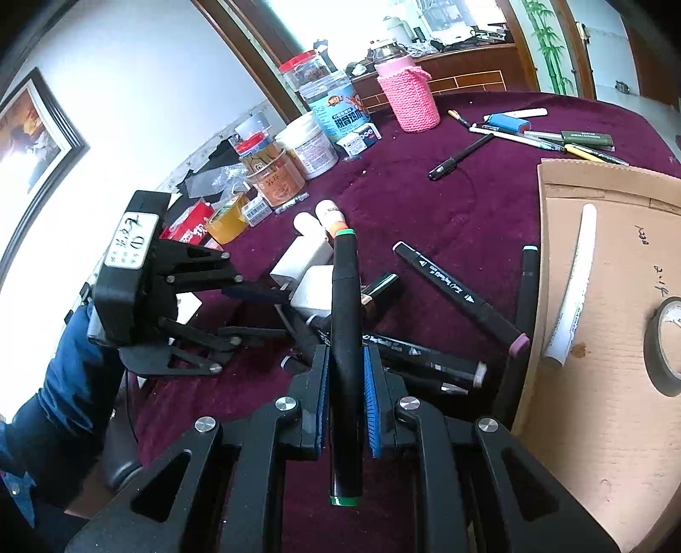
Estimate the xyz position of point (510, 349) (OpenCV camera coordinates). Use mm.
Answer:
(88, 33, 113)

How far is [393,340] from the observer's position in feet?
0.544

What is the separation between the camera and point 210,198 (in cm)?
114.2

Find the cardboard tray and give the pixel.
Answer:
[613, 424]

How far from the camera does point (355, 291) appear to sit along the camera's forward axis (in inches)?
5.24

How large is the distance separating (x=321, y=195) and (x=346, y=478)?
381mm

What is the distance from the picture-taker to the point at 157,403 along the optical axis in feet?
0.913

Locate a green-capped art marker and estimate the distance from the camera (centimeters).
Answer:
(344, 323), 12.2 centimeters

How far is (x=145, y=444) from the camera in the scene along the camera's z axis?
0.784ft

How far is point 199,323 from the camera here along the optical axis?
0.346 meters

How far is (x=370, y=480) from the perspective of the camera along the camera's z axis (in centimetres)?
12.6

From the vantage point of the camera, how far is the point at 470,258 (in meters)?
0.193

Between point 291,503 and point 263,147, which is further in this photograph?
point 263,147

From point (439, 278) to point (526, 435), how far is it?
119 millimetres

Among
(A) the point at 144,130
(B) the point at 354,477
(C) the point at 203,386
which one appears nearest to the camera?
(B) the point at 354,477

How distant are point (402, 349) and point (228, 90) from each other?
74.43 inches

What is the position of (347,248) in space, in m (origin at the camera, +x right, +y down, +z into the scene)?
(0.003, -0.022, 0.147)

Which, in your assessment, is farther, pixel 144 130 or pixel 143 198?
pixel 144 130

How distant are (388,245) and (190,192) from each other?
126.8 centimetres
